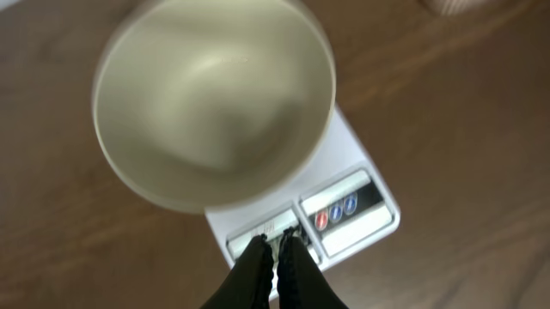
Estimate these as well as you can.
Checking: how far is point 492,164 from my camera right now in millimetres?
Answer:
257
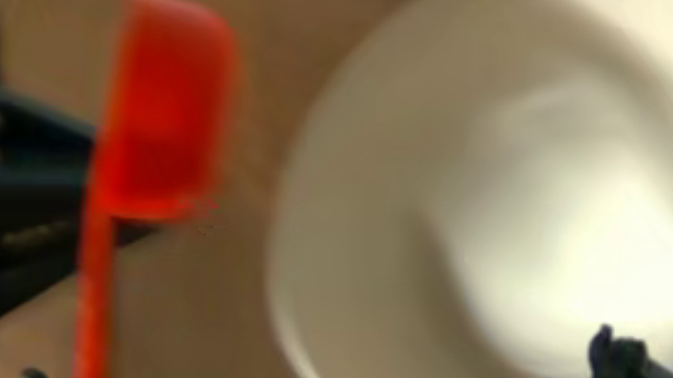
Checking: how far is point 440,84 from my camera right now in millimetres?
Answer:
314
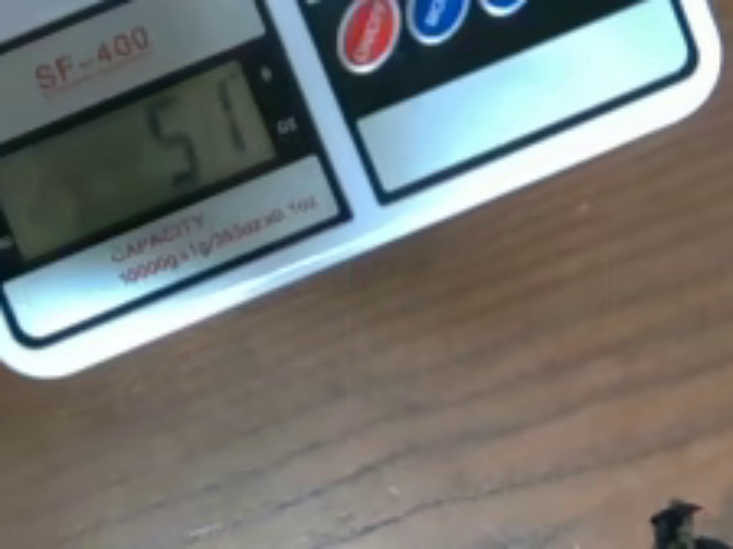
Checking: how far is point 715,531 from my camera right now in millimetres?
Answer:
229
